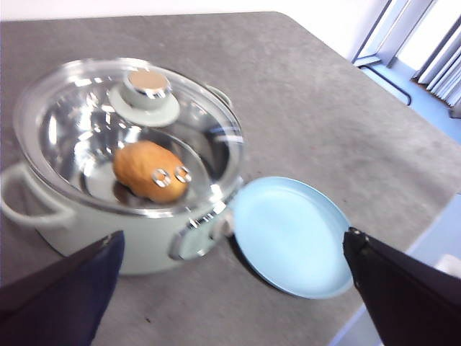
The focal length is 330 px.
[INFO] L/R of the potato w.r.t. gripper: left
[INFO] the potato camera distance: 14.5 in
